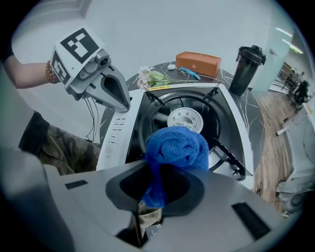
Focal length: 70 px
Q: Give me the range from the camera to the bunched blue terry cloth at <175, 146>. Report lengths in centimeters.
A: 8.1 centimeters
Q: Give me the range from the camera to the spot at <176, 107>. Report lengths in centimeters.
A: 15.9 centimeters
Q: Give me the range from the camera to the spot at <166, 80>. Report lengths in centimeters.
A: 31.2 centimeters
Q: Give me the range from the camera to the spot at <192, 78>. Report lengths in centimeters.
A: 31.9 centimeters
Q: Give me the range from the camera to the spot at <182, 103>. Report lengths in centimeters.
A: 15.9 centimeters
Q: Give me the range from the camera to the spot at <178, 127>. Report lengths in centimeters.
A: 9.4 centimeters
